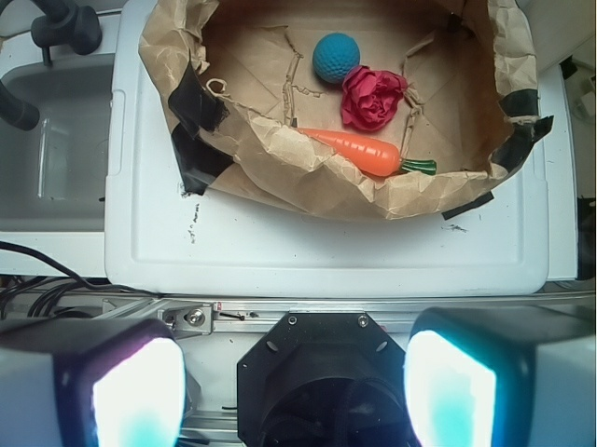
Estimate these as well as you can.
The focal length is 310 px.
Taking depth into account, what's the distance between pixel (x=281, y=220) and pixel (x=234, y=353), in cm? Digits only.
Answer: 14.0
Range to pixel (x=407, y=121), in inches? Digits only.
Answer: 11.6
